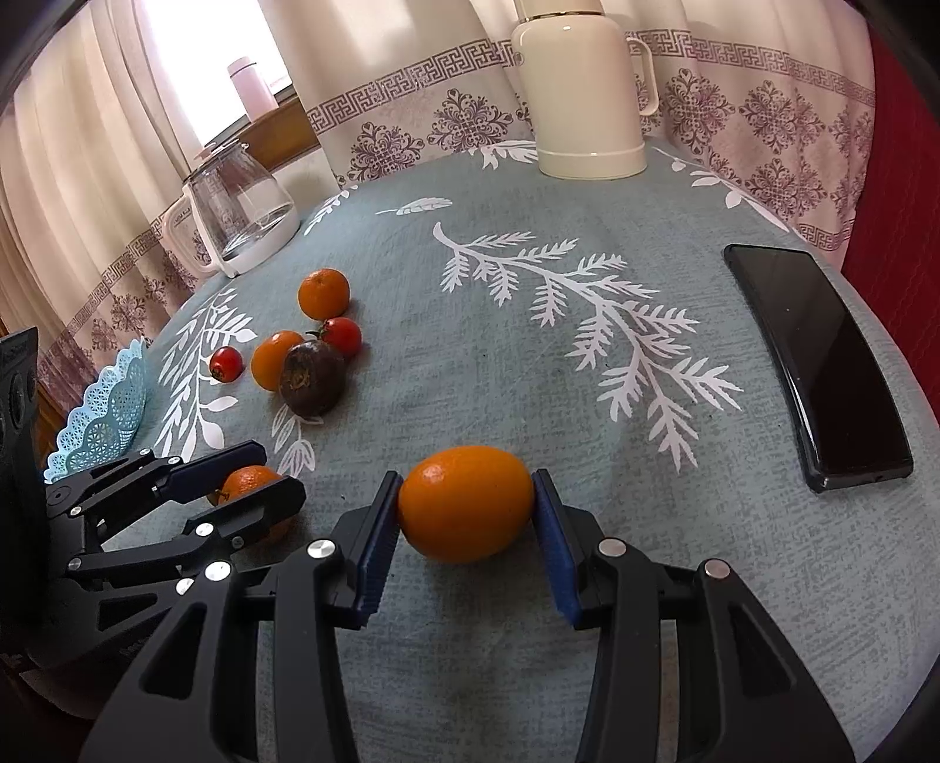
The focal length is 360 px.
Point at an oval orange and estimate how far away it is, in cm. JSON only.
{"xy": [465, 502], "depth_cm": 9.9}
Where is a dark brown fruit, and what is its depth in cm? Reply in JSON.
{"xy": [315, 369], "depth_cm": 18.3}
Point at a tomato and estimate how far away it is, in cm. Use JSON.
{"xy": [227, 364], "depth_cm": 24.3}
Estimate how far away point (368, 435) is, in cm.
17.1
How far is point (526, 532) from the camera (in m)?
0.120
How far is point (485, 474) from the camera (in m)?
0.103
